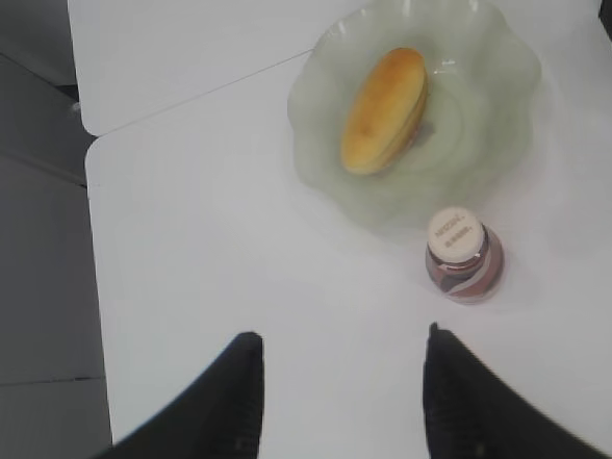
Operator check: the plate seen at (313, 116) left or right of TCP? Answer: My answer: left.
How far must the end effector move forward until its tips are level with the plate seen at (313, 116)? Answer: Approx. 388 millimetres.
